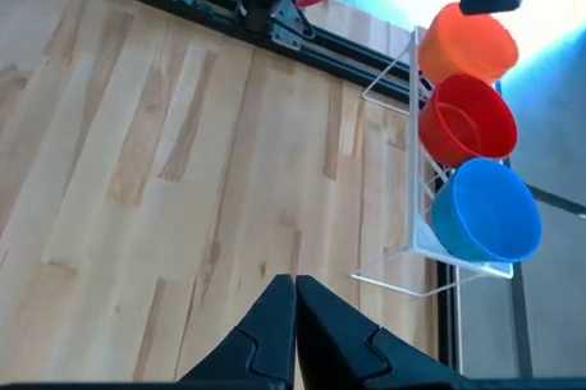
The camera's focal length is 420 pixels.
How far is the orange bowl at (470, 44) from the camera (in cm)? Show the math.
Real span ≈ 11.2 cm
Edges: (428, 30), (503, 73)
Span in pixels = √((503 - 428)² + (73 - 30)²) = 86 px
Distance from the camera = focal length × real span / span in pixels = 420 × 11.2 / 86 = 54.7 cm
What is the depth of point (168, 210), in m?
0.534
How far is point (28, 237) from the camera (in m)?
0.468
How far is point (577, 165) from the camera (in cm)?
235.8
